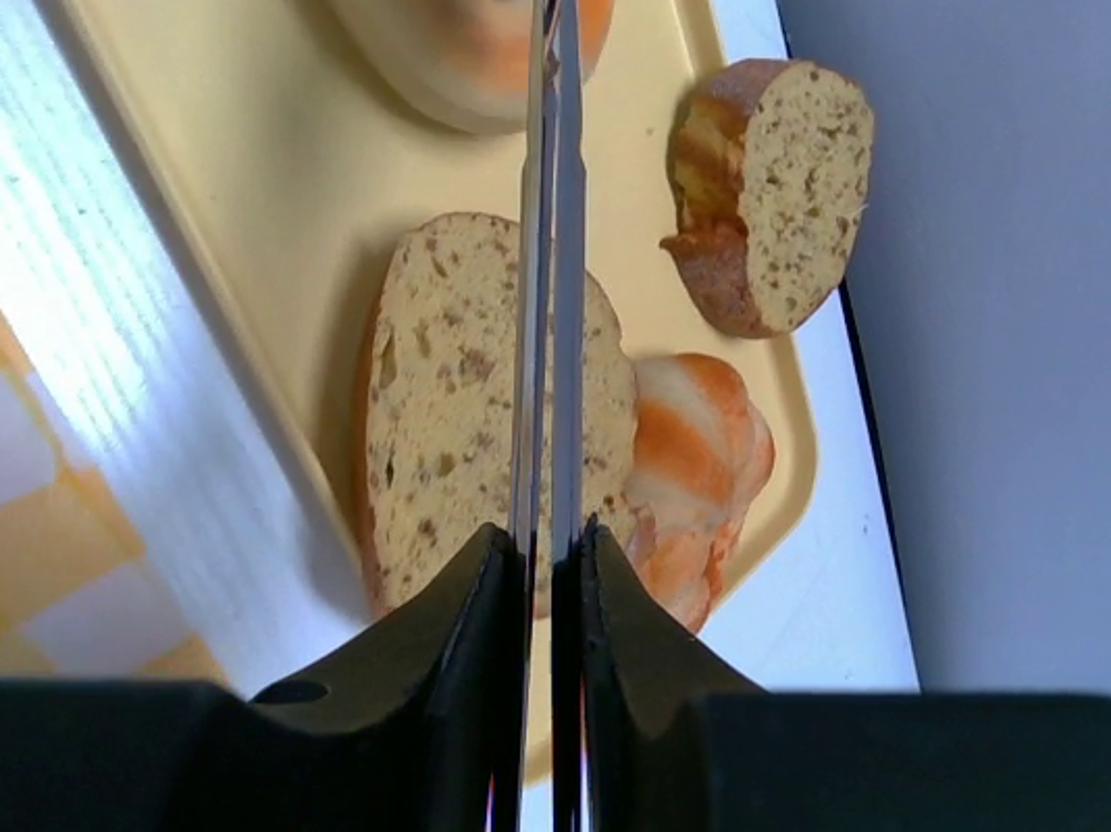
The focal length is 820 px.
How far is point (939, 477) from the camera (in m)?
0.460
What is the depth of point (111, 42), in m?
0.185
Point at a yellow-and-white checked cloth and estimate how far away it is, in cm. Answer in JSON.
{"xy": [34, 581], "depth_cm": 17.7}
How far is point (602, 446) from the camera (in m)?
0.236
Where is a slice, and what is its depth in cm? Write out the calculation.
Location: (774, 138)
Edge pixels: (750, 335), (781, 60)
Span in pixels = √((781 − 750)² + (335 − 60)²) = 277 px
Actual span ≈ 10.3 cm
Distance from the camera = focal length × actual span / span in pixels = 820 × 10.3 / 277 = 30.5 cm
